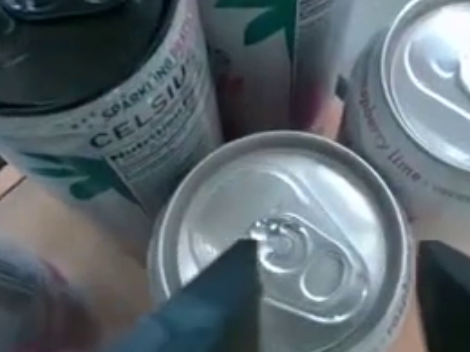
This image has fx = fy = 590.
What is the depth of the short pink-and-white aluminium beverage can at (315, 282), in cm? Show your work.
True size ≈ 6.1 cm
Edges: (196, 166), (385, 351)
Size in pixels = √((385 − 196)² + (351 − 166)²) = 264 px
Depth = focal length × true size / size in pixels = 590 × 6.1 / 264 = 13.6 cm
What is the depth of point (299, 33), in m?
0.162
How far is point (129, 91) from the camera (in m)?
0.117
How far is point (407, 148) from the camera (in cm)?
14.6
